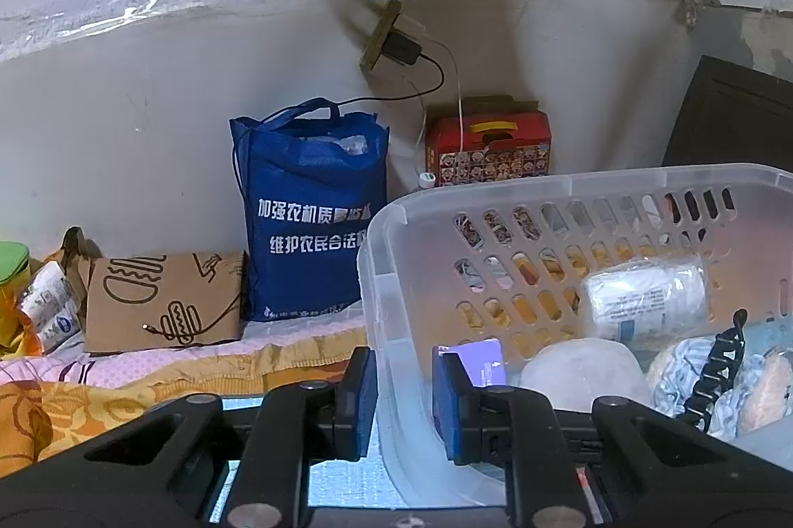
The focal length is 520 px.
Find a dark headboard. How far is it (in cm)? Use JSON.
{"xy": [744, 114], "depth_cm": 95.4}
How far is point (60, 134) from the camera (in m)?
0.73
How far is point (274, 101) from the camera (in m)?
0.85
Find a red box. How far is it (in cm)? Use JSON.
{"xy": [503, 145], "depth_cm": 99.1}
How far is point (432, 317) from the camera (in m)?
0.27
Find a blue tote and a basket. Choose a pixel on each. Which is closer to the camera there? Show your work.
Blue tote: pixel (311, 192), depth: about 79.7 cm
Basket: pixel (461, 264), depth: about 26.7 cm
Compare the depths: 26.7 < 79.7
Closer: basket
